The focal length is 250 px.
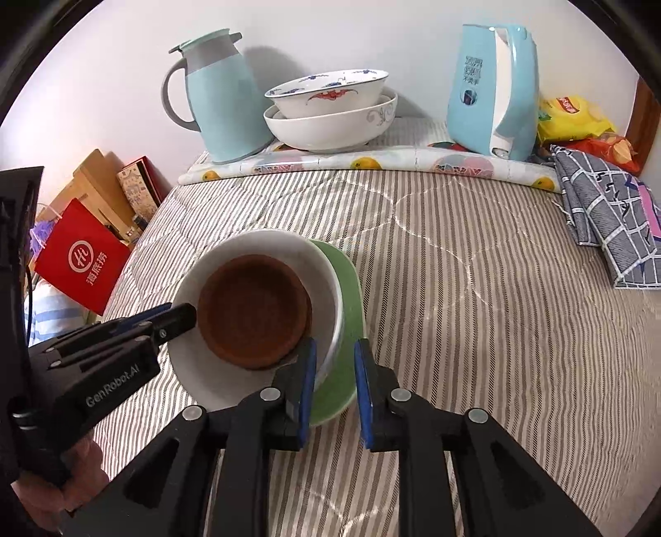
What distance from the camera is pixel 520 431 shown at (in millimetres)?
131

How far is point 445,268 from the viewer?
215mm

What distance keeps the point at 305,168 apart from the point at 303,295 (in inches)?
8.88

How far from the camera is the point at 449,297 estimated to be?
0.201m

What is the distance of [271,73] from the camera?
343 mm

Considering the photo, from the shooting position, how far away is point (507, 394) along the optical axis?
15.0 cm

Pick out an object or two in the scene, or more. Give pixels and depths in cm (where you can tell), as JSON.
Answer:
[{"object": "fruit-print mat", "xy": [372, 163], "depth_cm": 28.7}, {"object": "green plate", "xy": [349, 298], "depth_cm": 16.9}, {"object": "checked cloth", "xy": [607, 223]}, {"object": "white bowl", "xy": [198, 371], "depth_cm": 13.8}]

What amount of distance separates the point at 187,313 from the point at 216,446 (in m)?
0.104

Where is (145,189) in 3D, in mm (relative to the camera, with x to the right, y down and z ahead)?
(-567, -274, 562)

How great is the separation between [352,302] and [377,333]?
46 mm

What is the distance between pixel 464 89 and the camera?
0.231 meters

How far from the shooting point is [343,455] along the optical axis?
5.96 inches

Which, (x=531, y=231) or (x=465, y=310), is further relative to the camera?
(x=531, y=231)

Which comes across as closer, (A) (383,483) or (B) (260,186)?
(A) (383,483)

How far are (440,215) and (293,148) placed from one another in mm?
254

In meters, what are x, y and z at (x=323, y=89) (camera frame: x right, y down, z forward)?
(-0.015, -0.218, 0.229)

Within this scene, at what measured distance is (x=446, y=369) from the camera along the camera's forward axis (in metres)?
0.172

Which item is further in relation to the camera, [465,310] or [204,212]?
[204,212]
